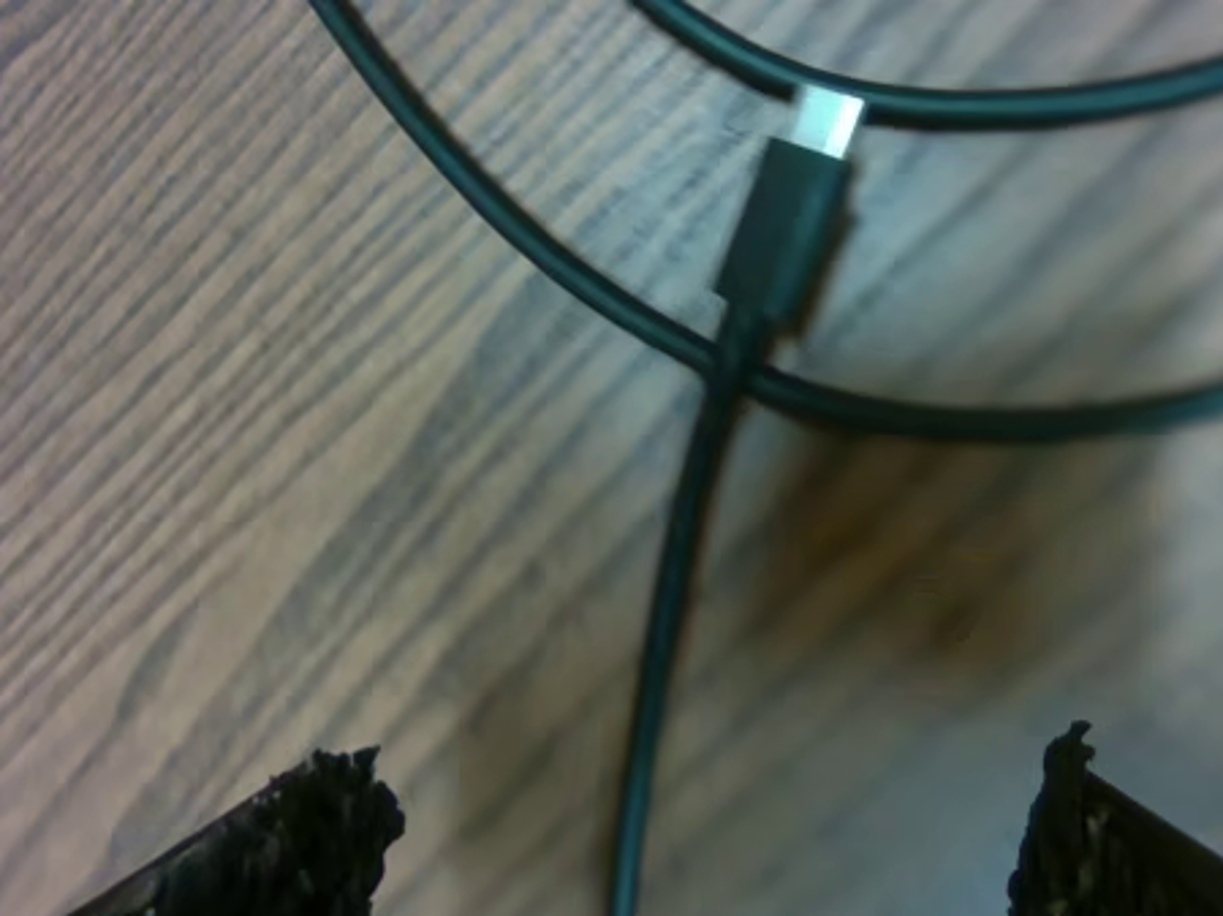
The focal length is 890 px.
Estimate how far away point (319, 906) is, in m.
0.08
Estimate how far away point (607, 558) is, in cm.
13.1
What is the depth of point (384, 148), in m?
0.13
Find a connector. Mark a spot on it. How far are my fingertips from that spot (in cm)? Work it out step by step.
Where the fingertips would meet: at (710, 809), depth ≈ 9.5 cm
Connector: at (794, 205), depth ≈ 10.6 cm
Ahead = object depth − fingertip depth = 10.6 − 9.5 = 1.1 cm
Right of the fingertips ≈ 1.0 cm
Down from the fingertips ≈ -6.9 cm
Straight-line distance = √(ahead² + right² + down²) = √(1.1² + 1.0² + (-6.9)²) = 7.1 cm
